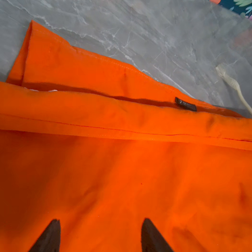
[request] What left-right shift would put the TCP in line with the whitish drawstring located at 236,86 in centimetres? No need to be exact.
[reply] 27 to the right
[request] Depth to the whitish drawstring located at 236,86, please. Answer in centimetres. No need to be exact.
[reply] 31
